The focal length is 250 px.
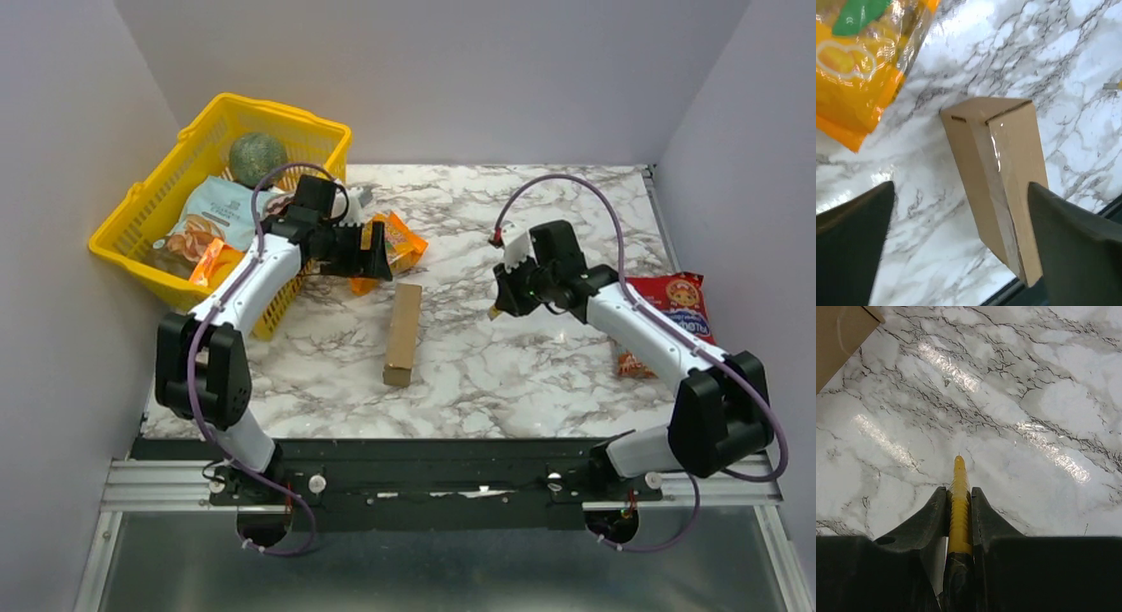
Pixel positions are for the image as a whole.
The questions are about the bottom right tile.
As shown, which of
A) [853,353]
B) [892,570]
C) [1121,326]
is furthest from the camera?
[853,353]

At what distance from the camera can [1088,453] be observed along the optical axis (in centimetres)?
24.2

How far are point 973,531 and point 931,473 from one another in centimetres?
17.9

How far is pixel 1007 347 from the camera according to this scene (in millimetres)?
236

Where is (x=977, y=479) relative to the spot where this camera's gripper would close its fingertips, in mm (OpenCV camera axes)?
(13, 1, 106)

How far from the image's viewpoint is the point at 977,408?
24.6cm

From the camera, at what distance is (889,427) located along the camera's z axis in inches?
10.07

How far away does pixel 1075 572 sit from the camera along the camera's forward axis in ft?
0.10

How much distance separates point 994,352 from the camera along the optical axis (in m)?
0.24

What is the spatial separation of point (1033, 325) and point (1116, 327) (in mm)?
75

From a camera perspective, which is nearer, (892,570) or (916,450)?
(892,570)

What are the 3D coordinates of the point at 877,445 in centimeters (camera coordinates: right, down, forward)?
(-9.4, -1.4, 25.9)

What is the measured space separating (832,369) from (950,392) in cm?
11.7

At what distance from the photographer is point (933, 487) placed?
260 mm

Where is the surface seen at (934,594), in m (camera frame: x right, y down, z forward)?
(-0.011, 0.043, 0.080)

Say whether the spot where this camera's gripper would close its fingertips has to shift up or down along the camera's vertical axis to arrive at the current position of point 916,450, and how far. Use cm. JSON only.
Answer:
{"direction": "up", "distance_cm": 2.9}

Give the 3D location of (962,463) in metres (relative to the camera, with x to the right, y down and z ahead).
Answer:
(-0.004, 0.003, 0.182)

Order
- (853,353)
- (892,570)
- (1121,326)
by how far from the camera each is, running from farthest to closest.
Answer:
(853,353), (1121,326), (892,570)

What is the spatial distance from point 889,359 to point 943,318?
0.07m

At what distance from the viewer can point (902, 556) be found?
4.5 cm

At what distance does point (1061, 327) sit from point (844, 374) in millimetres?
216

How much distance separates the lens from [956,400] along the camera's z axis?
246 millimetres

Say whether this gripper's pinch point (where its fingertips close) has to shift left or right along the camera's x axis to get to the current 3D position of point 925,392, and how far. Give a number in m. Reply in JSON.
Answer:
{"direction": "left", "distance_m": 0.038}

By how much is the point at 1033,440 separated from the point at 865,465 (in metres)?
0.17

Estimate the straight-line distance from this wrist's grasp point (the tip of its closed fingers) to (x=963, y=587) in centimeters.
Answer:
7.0

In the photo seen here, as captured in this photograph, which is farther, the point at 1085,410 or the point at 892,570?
the point at 1085,410
